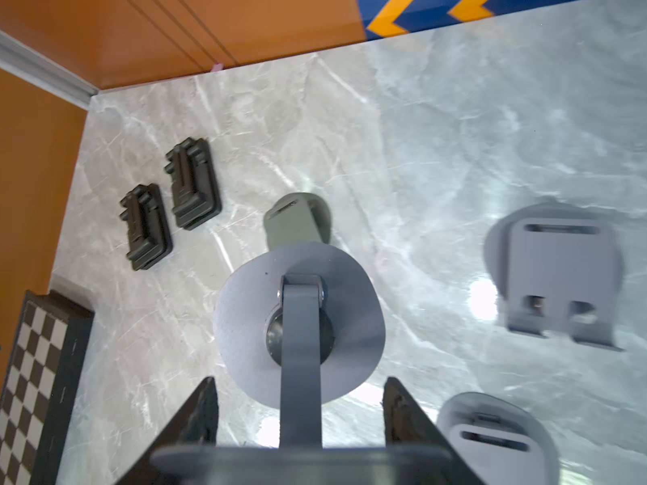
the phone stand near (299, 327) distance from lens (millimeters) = 108
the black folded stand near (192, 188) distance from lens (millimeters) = 353
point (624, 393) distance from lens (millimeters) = 215
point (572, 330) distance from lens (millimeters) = 213
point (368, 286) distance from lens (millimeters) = 143
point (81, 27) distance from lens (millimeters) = 377
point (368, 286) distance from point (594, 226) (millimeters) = 190
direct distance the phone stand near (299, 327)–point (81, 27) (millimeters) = 561
